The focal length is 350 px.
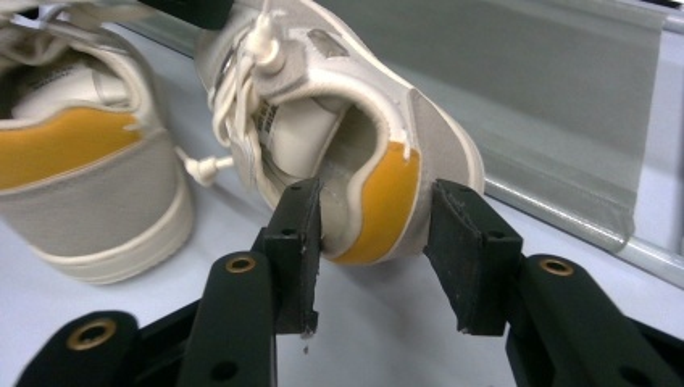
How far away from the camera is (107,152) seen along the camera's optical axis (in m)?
0.110

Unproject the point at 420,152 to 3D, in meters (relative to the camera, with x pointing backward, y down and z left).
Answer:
(-0.092, -0.011, -0.021)

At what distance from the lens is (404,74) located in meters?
0.233

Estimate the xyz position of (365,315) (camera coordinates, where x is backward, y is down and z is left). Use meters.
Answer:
(-0.137, 0.048, -0.009)

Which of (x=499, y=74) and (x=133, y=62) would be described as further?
(x=499, y=74)

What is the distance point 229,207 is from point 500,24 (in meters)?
0.258

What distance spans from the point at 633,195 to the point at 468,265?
0.154m

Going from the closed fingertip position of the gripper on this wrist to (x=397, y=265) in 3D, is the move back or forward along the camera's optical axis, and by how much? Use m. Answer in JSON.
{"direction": "forward", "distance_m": 0.038}

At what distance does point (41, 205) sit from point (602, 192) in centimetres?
23.3

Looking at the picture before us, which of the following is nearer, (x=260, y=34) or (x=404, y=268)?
(x=260, y=34)

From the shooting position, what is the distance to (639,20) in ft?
0.947

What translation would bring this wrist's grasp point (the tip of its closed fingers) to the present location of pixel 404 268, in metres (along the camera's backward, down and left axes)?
(-0.037, 0.026, -0.018)

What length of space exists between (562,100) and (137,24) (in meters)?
0.301

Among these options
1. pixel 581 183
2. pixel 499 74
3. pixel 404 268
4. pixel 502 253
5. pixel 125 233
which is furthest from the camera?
pixel 499 74

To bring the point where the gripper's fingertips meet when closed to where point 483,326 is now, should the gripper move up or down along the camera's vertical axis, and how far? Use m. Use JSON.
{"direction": "down", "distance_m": 0.023}

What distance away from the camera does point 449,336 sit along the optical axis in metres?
0.133

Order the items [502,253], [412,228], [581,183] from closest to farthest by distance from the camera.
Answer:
[502,253], [412,228], [581,183]

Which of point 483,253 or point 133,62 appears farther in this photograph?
point 133,62

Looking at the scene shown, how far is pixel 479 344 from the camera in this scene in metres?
0.131

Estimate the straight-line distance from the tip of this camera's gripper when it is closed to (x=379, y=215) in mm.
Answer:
21

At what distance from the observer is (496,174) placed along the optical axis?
178 millimetres

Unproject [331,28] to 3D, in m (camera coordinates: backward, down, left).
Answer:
(-0.128, -0.060, 0.004)

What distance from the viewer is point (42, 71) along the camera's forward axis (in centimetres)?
14.6

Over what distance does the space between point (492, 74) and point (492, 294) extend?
20.4 cm

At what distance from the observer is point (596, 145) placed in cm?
19.6

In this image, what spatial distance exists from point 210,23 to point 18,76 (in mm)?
87

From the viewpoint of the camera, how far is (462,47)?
25.8 cm
